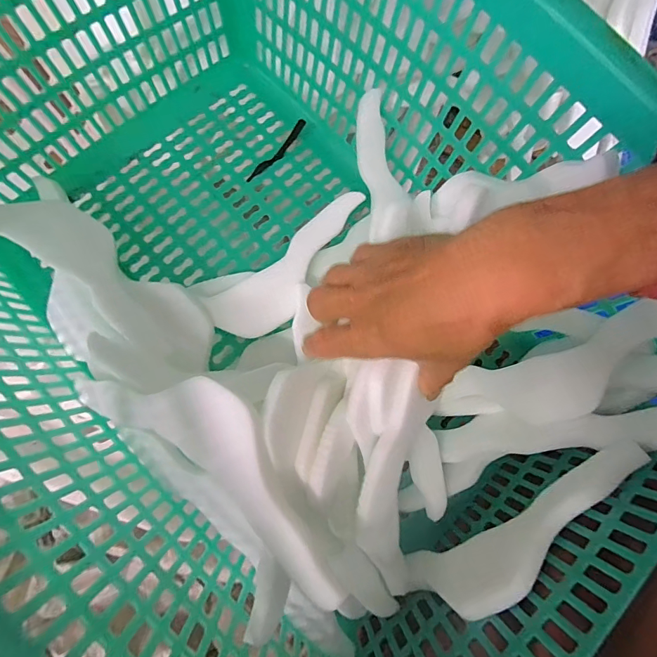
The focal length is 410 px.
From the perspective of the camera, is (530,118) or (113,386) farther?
(113,386)

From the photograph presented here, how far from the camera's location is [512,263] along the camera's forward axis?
0.625ft

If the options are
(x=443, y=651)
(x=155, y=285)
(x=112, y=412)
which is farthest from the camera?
(x=155, y=285)

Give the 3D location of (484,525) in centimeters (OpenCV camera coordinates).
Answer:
(13.4, 16.8, 35.3)

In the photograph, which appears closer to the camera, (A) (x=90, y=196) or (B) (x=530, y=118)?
(B) (x=530, y=118)

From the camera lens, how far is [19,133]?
1.167 ft

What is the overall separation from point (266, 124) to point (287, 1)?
117 millimetres

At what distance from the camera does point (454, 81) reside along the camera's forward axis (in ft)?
0.966

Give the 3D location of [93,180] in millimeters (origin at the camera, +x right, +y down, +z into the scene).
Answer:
(-244, -155, 428)

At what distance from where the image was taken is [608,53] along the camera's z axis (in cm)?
21.1

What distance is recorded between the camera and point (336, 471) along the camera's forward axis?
11.82 inches

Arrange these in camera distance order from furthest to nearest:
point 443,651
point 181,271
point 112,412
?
point 181,271 > point 112,412 > point 443,651

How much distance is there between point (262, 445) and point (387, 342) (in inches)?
4.45

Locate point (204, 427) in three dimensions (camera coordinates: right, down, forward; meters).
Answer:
(-0.087, 0.069, 0.294)

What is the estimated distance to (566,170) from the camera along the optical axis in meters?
0.260

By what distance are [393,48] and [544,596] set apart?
0.403 metres

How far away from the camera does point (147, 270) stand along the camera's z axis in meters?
0.405

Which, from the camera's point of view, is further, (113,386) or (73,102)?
(73,102)

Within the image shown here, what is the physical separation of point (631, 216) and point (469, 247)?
69 mm

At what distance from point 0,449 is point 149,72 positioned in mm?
355

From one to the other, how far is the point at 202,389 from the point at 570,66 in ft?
1.026

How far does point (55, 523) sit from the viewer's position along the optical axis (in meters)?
0.232

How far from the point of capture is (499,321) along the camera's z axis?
0.664ft
